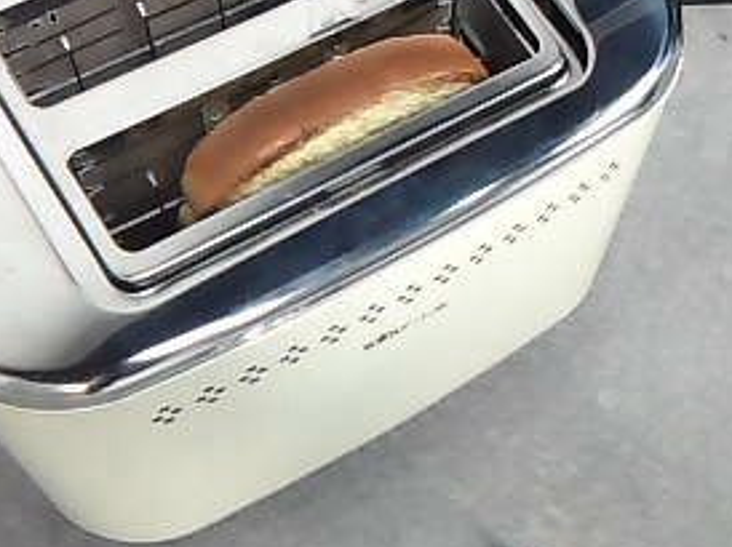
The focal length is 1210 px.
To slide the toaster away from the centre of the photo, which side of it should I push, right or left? right
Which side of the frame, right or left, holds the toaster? left
